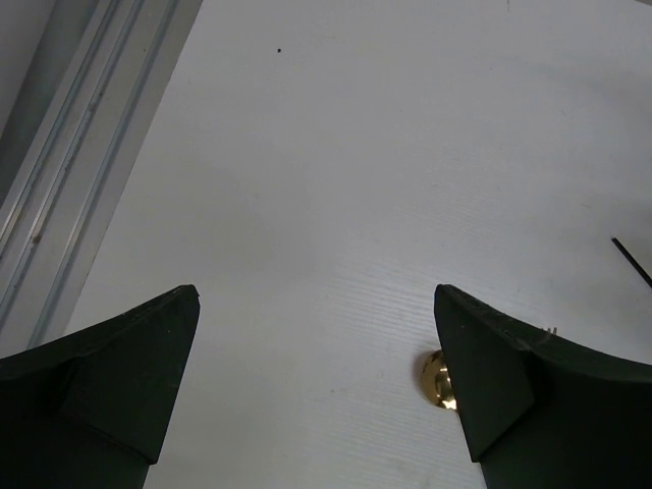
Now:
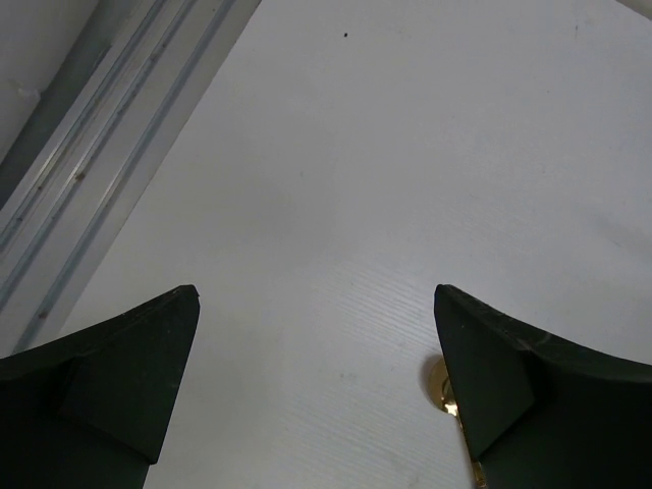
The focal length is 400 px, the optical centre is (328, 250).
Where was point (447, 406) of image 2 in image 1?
[445, 403]
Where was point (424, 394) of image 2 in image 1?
[419, 394]
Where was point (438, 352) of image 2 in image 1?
[427, 350]
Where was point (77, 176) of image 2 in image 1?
[34, 240]
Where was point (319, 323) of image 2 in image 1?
[300, 342]
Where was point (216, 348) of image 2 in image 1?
[200, 387]
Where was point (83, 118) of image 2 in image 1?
[31, 180]
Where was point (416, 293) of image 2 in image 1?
[393, 294]
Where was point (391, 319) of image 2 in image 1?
[373, 324]
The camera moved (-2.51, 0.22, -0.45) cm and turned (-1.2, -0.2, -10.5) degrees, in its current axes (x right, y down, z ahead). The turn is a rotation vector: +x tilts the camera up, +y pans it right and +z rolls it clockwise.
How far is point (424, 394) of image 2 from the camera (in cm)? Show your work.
Same point in image 1: (419, 394)
Lens distortion: small
Without the rotation = (419, 394) rotated by (1.2, 0.2, 10.5) degrees = (393, 399)
Parallax in x = 393 - 424 = -31 px
Pixels from centre = 393 - 328 = 65 px
Depth = (focal length * move right - pixels from centre * move ahead) / parallax = (400 * (-2.51) - 65 * (-0.45)) / (-31) = (-1004 - (-29.25)) / (-31) = -974.75 / (-31) = 31.4 cm
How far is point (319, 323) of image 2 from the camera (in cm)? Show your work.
Same point in image 1: (300, 342)
Lens distortion: small
Without the rotation = (300, 342) rotated by (1.2, 0.2, 10.5) degrees = (286, 327)
Parallax in x = 286 - 319 = -33 px
Pixels from centre = 286 - 328 = -42 px
Depth = (focal length * move right - pixels from centre * move ahead) / parallax = (400 * (-2.51) - (-42) * (-0.45)) / (-33) = (-1004 - 18.9) / (-33) = -1022.9 / (-33) = 31.0 cm
